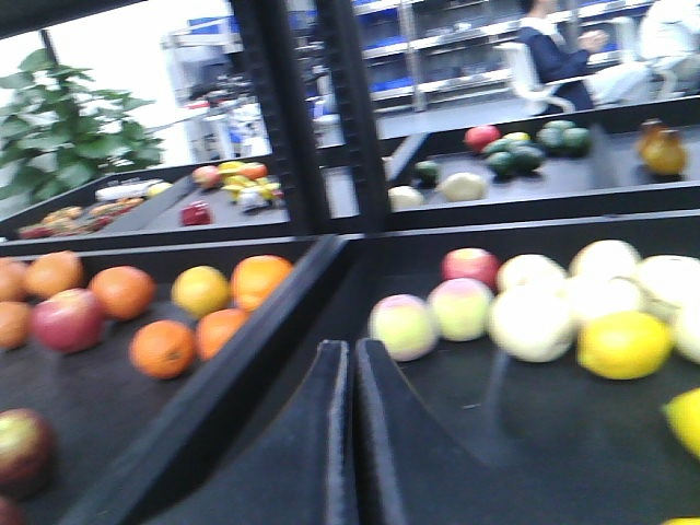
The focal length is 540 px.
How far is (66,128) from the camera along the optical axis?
8.747ft

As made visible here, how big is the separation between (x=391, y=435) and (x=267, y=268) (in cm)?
73.1

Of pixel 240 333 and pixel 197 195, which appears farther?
pixel 197 195

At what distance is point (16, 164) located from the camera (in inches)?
107.46

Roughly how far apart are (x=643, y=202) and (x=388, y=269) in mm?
402

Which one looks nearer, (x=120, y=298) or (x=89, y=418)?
(x=89, y=418)

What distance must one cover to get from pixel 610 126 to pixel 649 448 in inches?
46.48

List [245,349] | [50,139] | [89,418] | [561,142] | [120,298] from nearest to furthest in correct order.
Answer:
1. [245,349]
2. [89,418]
3. [120,298]
4. [561,142]
5. [50,139]

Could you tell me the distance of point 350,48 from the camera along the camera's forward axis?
2.652 ft

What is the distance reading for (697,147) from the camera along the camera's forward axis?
121.0cm

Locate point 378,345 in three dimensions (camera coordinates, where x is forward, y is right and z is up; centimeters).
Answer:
(11.2, 0.6, -2.0)

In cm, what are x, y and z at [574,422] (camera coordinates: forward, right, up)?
(50.3, 20.8, -16.2)

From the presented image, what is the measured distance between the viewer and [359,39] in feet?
2.724

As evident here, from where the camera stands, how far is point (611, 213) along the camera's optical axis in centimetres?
85.0

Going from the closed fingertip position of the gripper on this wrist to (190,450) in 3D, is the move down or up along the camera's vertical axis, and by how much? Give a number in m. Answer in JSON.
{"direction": "down", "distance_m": 0.148}

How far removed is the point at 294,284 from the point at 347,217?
27.2 cm

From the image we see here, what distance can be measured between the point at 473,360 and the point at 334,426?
0.574m

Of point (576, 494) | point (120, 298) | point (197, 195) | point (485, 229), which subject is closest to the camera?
point (576, 494)

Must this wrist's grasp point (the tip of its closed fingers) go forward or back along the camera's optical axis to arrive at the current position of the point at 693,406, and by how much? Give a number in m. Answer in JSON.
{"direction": "forward", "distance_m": 0.307}

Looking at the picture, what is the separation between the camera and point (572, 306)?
0.600 meters

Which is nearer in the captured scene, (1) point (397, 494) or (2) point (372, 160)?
(1) point (397, 494)

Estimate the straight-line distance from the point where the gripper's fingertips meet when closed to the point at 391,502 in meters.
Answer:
0.058

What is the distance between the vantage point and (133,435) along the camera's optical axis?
23.97 inches

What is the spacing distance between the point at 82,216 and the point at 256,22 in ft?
3.894

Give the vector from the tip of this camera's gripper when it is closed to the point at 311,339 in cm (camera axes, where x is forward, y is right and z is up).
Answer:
(56.7, -4.8, -8.8)

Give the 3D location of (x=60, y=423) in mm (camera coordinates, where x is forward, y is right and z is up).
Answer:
(659, -347, -214)

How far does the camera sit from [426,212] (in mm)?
935
